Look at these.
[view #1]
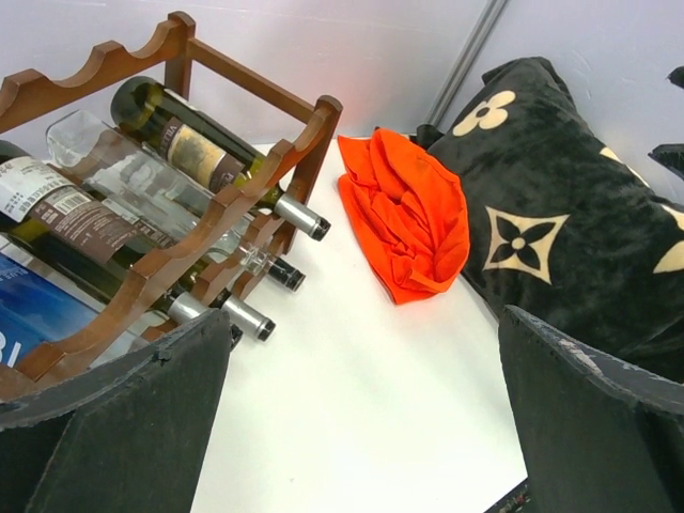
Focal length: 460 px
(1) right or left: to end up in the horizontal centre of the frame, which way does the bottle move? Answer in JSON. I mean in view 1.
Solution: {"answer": "right"}
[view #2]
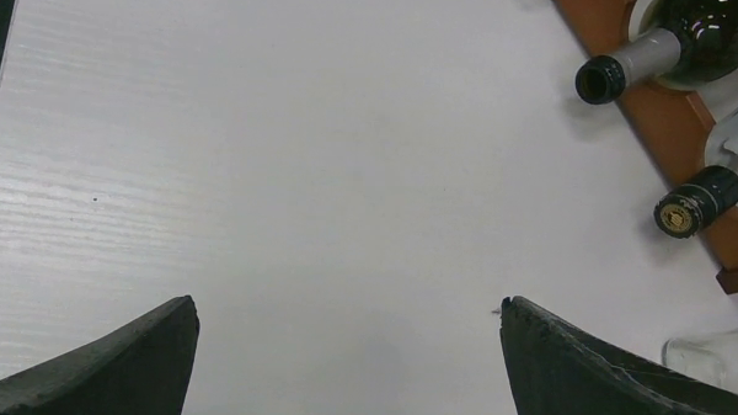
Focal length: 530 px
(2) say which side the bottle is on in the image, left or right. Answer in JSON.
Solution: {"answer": "right"}
